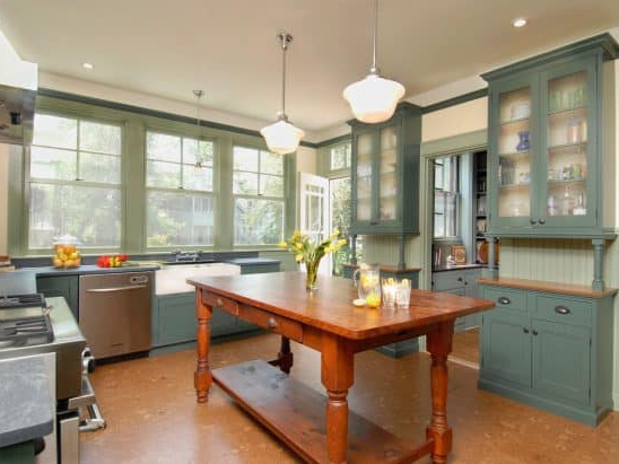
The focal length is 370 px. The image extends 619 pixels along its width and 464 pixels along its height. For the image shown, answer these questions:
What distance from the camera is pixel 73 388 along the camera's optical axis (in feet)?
3.71

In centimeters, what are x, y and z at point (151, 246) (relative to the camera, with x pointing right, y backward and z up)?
(-188, -435, -17)

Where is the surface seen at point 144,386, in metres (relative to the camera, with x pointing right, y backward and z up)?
(-1.40, -3.08, -1.31)

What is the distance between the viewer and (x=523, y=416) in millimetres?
2694

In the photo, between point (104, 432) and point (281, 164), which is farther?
point (281, 164)

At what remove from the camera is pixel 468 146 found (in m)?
3.67

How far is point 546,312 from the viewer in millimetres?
2792

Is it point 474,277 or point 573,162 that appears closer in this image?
point 573,162

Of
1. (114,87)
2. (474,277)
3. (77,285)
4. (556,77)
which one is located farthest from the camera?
(474,277)

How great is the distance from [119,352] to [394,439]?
281cm

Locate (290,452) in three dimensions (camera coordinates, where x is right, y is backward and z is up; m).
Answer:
(-0.11, -2.23, -1.34)

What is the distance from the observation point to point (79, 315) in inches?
134

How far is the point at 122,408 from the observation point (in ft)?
8.89

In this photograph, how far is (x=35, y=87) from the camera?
1201 millimetres

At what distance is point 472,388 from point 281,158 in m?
3.87

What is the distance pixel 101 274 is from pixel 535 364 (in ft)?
12.6

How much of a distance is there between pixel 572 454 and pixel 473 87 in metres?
3.11

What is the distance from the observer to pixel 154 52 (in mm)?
3219

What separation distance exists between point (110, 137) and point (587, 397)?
499 cm

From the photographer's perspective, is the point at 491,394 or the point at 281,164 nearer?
the point at 491,394

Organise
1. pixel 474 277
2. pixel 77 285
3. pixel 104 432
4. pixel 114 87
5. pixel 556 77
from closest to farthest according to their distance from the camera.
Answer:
1. pixel 104 432
2. pixel 556 77
3. pixel 77 285
4. pixel 114 87
5. pixel 474 277

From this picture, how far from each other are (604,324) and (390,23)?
2.69 metres

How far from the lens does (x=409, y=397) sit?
9.71 feet
